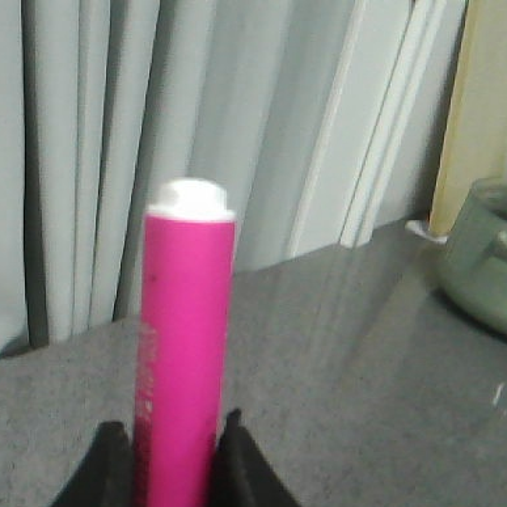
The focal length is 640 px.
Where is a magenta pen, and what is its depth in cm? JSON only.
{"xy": [190, 223], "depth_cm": 9.9}
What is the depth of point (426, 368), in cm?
63.8
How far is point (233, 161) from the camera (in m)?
0.67
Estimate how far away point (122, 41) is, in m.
0.50
